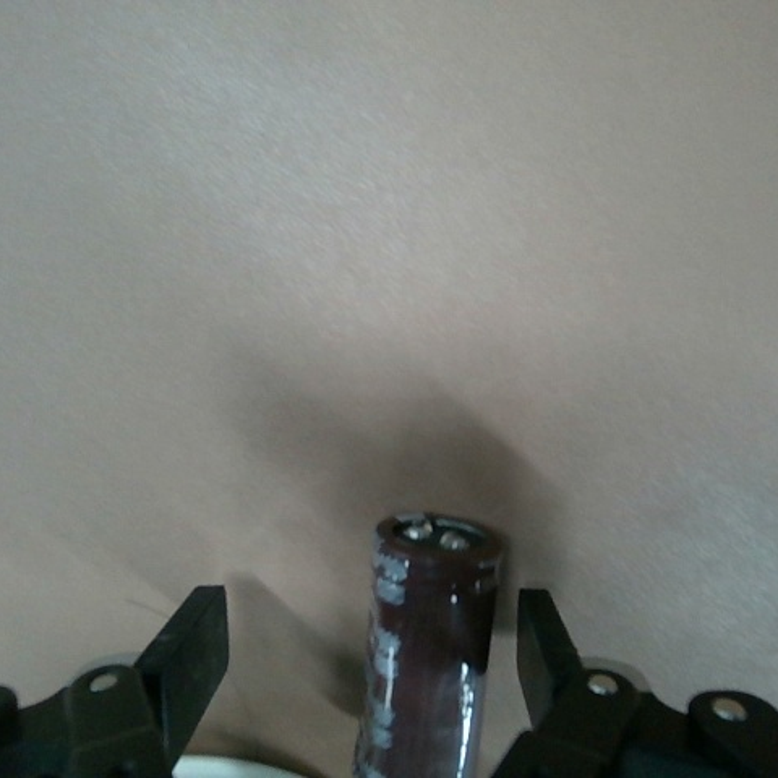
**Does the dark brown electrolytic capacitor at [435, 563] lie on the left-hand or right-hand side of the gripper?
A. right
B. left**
A. right

